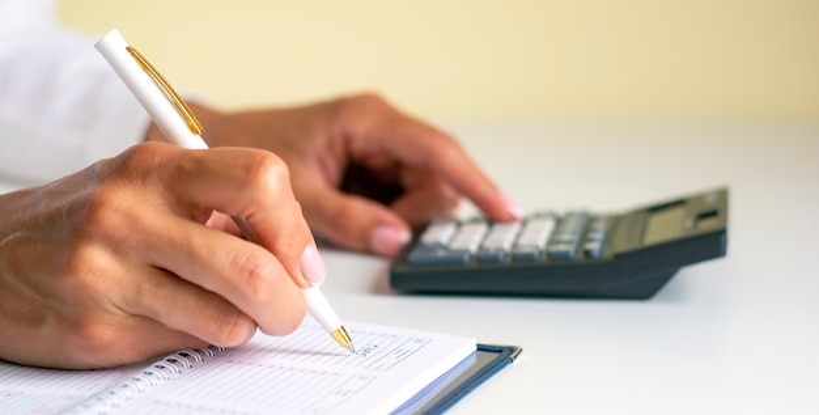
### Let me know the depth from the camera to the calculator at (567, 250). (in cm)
about 66.5 cm

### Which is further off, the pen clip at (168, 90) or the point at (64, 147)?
the point at (64, 147)

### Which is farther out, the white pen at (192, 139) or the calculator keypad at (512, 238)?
the calculator keypad

